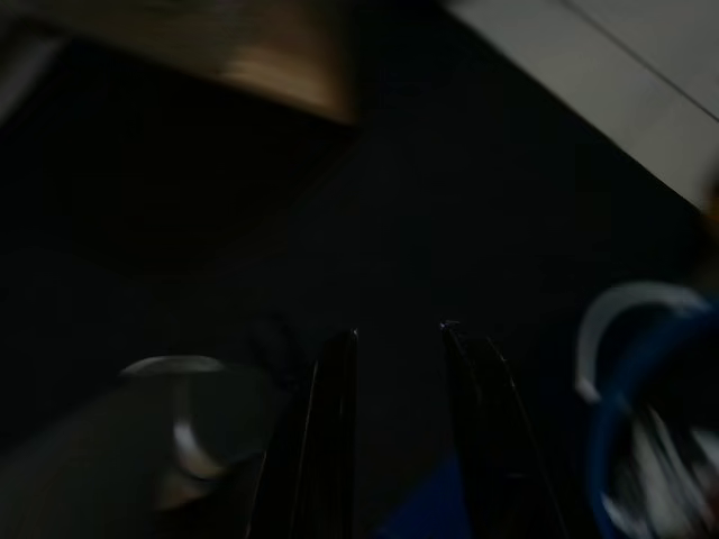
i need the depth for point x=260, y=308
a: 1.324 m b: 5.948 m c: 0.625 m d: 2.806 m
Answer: c
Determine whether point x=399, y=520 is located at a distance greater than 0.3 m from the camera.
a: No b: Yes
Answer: b
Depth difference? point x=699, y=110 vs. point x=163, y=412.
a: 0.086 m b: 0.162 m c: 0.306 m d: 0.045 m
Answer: c
